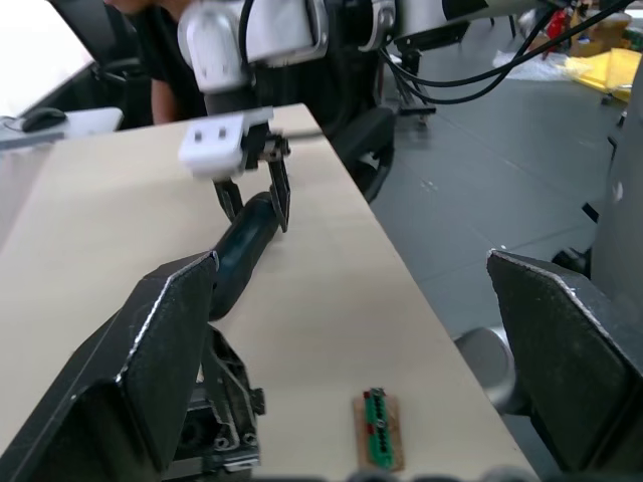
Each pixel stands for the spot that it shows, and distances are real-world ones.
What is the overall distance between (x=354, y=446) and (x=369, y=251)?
177 mm

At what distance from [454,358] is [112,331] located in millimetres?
260

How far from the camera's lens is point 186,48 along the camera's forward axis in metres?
0.31

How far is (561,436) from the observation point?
7.0 cm

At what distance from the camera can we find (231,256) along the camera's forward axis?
1.102 feet

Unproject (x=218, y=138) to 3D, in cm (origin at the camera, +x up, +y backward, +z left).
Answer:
(8.0, -30.6, 7.8)

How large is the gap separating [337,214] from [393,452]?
23.8cm

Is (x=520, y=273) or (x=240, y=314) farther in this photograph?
(x=240, y=314)

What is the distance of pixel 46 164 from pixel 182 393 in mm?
629

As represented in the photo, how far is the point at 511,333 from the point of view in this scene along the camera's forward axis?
9.0 centimetres

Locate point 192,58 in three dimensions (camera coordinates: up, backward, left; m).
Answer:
(0.143, -0.308, 0.099)

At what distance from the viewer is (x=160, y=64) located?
2.786ft

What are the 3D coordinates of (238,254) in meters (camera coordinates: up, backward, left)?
(-0.012, -0.340, 0.069)

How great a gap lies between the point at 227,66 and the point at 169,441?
295mm

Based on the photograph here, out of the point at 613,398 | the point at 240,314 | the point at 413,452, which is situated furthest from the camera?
the point at 240,314

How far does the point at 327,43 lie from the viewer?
0.30m

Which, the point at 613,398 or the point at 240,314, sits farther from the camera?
the point at 240,314

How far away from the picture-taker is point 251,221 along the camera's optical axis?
366 mm

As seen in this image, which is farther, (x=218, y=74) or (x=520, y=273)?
(x=218, y=74)

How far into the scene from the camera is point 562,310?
0.235ft

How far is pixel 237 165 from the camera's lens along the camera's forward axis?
0.30 meters

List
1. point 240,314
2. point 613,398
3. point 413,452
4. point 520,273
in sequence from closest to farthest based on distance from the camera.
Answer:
1. point 613,398
2. point 520,273
3. point 413,452
4. point 240,314

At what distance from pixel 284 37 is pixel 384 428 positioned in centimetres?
27.8
